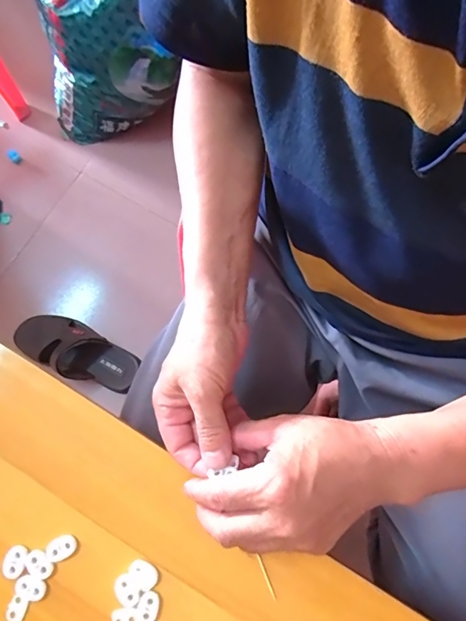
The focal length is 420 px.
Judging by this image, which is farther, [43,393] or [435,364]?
[435,364]

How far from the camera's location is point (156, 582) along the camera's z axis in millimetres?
328

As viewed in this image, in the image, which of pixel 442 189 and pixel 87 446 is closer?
pixel 442 189

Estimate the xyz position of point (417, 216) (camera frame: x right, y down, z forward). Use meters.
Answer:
(0.126, -0.064, 0.287)

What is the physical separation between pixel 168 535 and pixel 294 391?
0.214 m

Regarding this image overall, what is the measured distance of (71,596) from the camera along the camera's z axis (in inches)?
12.79

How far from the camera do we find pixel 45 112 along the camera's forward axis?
1005 mm

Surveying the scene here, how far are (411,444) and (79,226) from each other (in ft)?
2.863

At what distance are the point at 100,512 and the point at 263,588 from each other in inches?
5.70

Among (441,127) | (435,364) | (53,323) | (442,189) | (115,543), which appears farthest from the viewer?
(53,323)

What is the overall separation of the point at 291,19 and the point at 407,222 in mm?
148

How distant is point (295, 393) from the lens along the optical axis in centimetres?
49.4

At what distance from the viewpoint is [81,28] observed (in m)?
0.750

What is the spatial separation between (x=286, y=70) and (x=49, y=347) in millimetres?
694

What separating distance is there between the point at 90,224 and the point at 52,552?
2.550 feet

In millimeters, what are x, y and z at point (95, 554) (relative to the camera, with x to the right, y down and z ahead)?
(-108, 192, 332)

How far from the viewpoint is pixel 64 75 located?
869 mm

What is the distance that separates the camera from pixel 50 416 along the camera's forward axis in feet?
1.188

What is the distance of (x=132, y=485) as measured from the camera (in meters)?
0.353

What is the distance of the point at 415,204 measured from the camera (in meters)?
0.281

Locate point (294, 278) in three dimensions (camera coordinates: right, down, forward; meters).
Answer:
(0.064, -0.034, 0.438)

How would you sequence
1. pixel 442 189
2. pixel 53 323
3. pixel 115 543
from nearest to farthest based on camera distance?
pixel 442 189 → pixel 115 543 → pixel 53 323

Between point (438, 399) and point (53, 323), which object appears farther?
point (53, 323)
